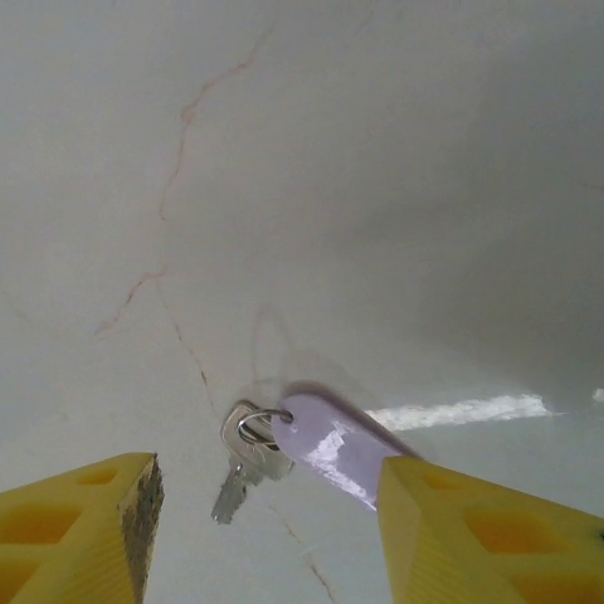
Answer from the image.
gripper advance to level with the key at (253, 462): 1.8 inches
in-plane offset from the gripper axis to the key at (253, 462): 0.2 inches to the left, 1.6 inches down
